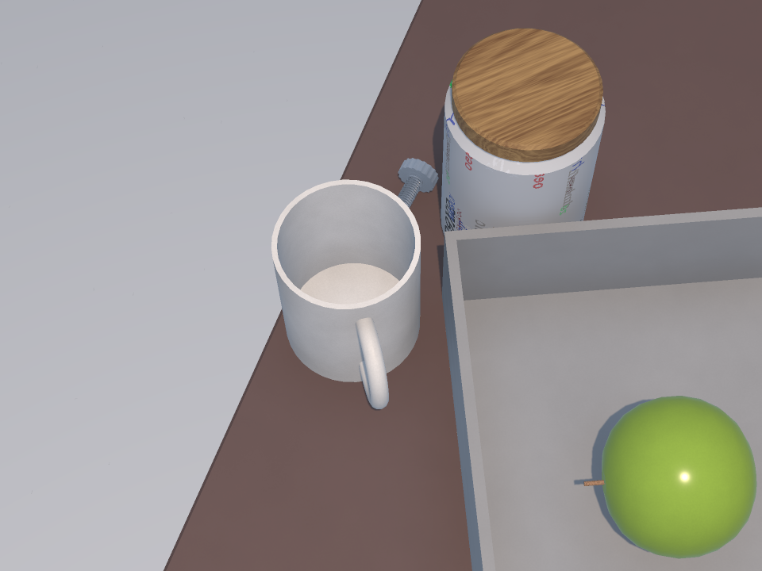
<question>How far back from the lens is the jar at x=521, y=132, in millimeters? Just the number.</question>
<answer>689</answer>
<question>So which is further, the point at x=315, y=138 or the point at x=255, y=559?</question>
<answer>point at x=315, y=138</answer>
<question>Which is the far one, the point at x=338, y=553 or the point at x=202, y=207?</question>
<answer>point at x=202, y=207</answer>
<question>How far away does the mug at x=349, y=266 sit from the point where this was shot, in millimeters? Just the number.</question>
<answer>809</answer>
<question>The point at x=47, y=314 or the point at x=393, y=329, which one's closer?</question>
<answer>point at x=393, y=329</answer>
